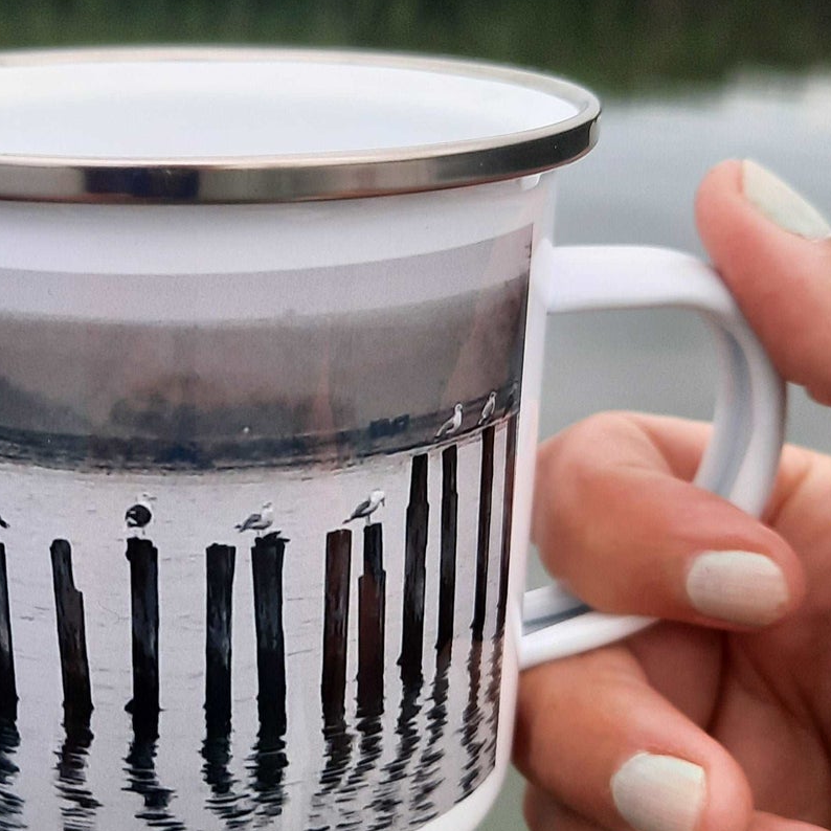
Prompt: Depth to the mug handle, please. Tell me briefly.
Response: Looks like 22.8 cm.

